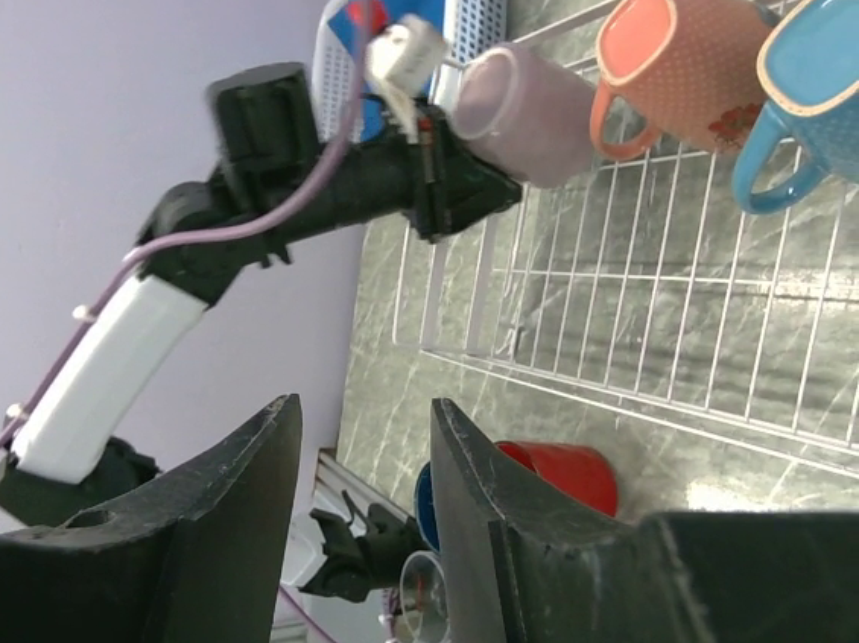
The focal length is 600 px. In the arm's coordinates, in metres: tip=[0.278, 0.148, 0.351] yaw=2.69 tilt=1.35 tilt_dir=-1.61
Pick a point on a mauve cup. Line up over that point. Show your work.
Mauve cup: pixel (522, 108)
Spot straight below the gripper: right of the picture
Error right in the picture: about -0.143 m
Error up in the picture: about 0.231 m
Picture right, in the arm's axes = (cos(yaw), sin(yaw)) = (cos(2.69), sin(2.69)) = (-0.900, 0.436)
Picture up, in the arm's axes = (-sin(yaw), cos(yaw)) = (-0.436, -0.900)
Move = error right * picture right + error up * picture up = -0.143 * (-0.900, 0.436) + 0.231 * (-0.436, -0.900) = (0.028, -0.270) m
Target = tip + move = (0.278, 0.148) + (0.028, -0.270) = (0.306, -0.122) m
Distance to move = sqrt(0.028^2 + (-0.270)^2) = 0.271 m
Lined up already (within 0.02 m)? 0.271 >= 0.02, so no
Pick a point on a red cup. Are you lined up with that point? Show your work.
Red cup: pixel (573, 468)
Spot straight below the gripper: right of the picture
Error right in the picture: about -0.213 m
Error up in the picture: about -0.014 m
Picture right, in the arm's axes = (cos(yaw), sin(yaw)) = (cos(2.69), sin(2.69)) = (-0.900, 0.436)
Picture up, in the arm's axes = (-sin(yaw), cos(yaw)) = (-0.436, -0.900)
Move = error right * picture right + error up * picture up = -0.213 * (-0.900, 0.436) + (-0.014) * (-0.436, -0.900) = (0.198, -0.080) m
Target = tip + move = (0.278, 0.148) + (0.198, -0.080) = (0.476, 0.068) m
Distance to move = sqrt(0.198^2 + (-0.080)^2) = 0.214 m
Lined up (within 0.02 m)? 0.214 >= 0.02, so no
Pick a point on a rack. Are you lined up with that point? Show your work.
Rack: pixel (637, 298)
Spot straight below the gripper: right of the picture
Error right in the picture: about -0.173 m
Error up in the picture: about 0.122 m
Picture right, in the arm's axes = (cos(yaw), sin(yaw)) = (cos(2.69), sin(2.69)) = (-0.900, 0.436)
Picture up, in the arm's axes = (-sin(yaw), cos(yaw)) = (-0.436, -0.900)
Move = error right * picture right + error up * picture up = -0.173 * (-0.900, 0.436) + 0.122 * (-0.436, -0.900) = (0.103, -0.185) m
Target = tip + move = (0.278, 0.148) + (0.103, -0.185) = (0.381, -0.037) m
Distance to move = sqrt(0.103^2 + (-0.185)^2) = 0.212 m
Lined up (within 0.02 m)? 0.212 >= 0.02, so no
